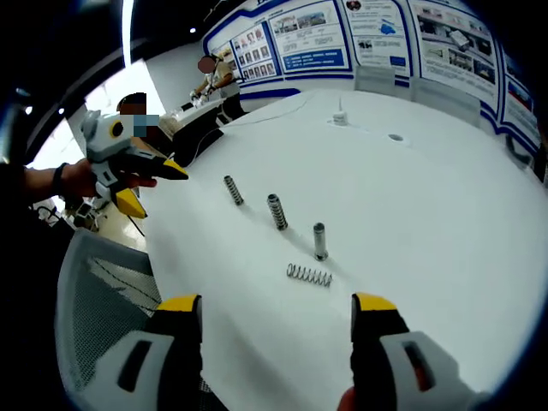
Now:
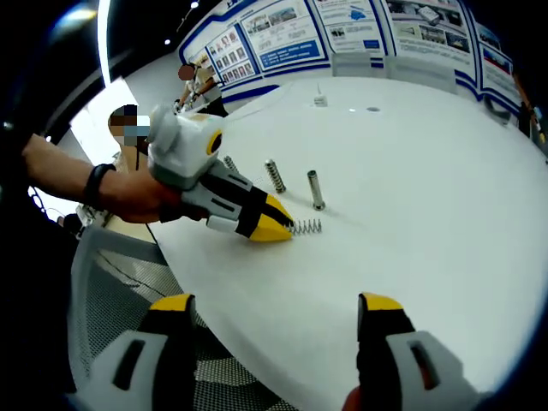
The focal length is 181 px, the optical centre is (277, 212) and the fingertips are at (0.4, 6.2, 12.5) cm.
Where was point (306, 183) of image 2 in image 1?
[311, 230]
